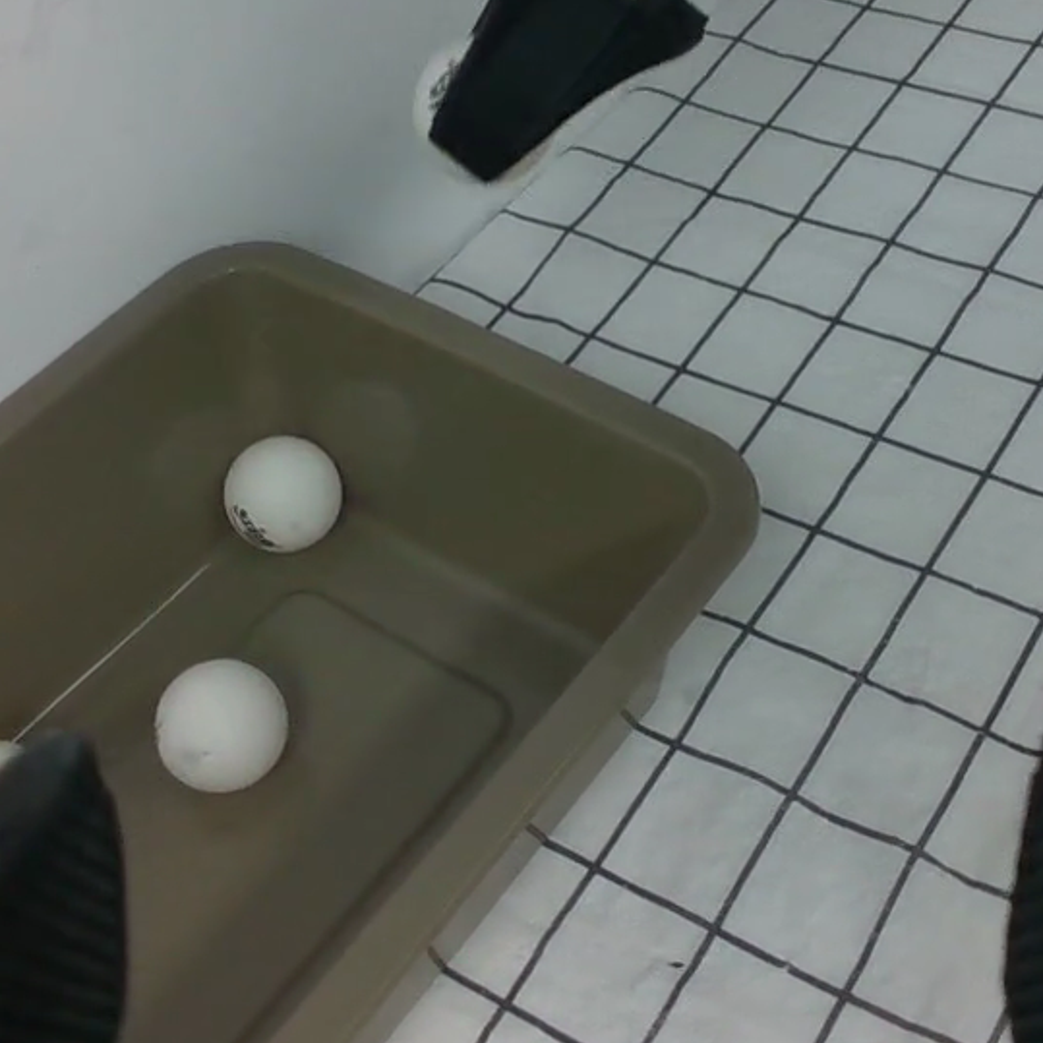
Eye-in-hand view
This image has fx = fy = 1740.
Q1. What's the ball located at column 223, row 707's width?
A1. roughly 3.9 centimetres

